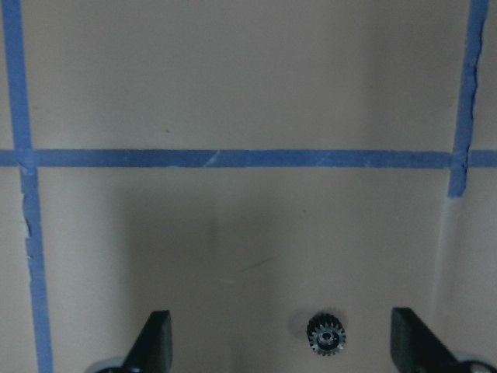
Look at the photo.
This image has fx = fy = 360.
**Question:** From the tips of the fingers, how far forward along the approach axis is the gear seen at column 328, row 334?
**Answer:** Looks like 5.1 cm.

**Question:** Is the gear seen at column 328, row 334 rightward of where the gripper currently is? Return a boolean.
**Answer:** True

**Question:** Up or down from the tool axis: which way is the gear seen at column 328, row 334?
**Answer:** Go down.

